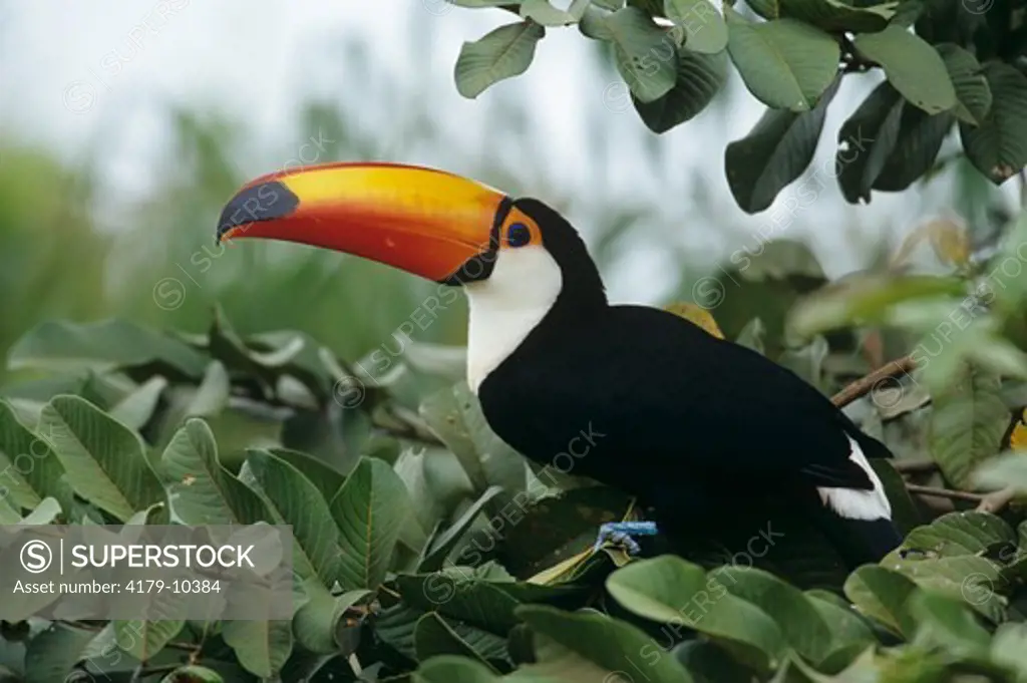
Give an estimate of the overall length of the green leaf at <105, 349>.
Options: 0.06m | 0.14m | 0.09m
0.14m
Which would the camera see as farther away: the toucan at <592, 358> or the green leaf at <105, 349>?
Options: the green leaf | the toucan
the green leaf
